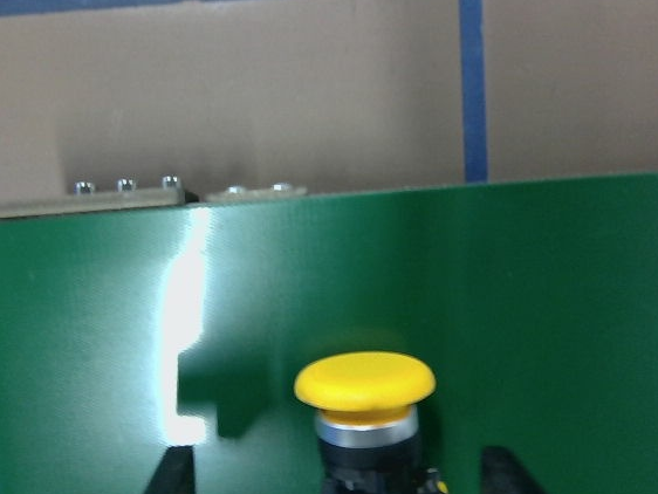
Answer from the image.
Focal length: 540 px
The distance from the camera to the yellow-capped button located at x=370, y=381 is 15.8 centimeters.
